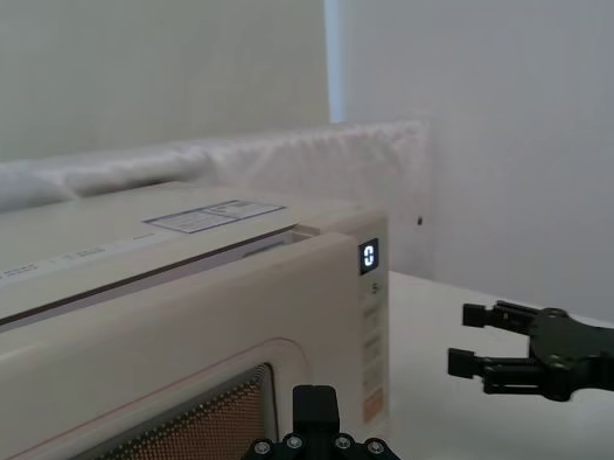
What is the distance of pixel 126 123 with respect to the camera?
63.1 cm

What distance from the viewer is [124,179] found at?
49.6cm

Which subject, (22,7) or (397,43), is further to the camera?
(397,43)

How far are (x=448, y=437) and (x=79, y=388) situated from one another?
1.294ft

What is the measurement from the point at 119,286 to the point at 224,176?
38.8 cm

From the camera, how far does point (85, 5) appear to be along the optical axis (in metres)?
0.566

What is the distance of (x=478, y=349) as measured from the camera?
626 mm

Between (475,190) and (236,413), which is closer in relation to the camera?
(236,413)

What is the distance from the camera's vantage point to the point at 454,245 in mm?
969

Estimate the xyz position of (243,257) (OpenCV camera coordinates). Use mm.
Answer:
(-39, 17, 281)

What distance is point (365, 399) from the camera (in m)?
0.369

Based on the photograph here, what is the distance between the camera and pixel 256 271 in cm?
25.0

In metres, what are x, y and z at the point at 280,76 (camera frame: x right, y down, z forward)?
(-0.049, -0.285, 0.860)

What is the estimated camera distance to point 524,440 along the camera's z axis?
45.8 cm

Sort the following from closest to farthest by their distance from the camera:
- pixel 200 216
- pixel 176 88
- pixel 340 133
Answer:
pixel 200 216 < pixel 176 88 < pixel 340 133

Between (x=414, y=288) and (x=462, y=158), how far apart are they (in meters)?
0.279

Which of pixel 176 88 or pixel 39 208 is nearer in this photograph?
pixel 39 208

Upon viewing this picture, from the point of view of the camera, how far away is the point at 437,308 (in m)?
0.756

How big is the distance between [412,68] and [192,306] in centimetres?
83.0

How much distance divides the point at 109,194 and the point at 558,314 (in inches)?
17.08

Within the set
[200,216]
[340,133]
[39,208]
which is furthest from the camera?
[340,133]

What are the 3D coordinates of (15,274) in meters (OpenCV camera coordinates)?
(-0.151, 0.023, 0.232)

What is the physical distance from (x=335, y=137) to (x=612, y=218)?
0.486m
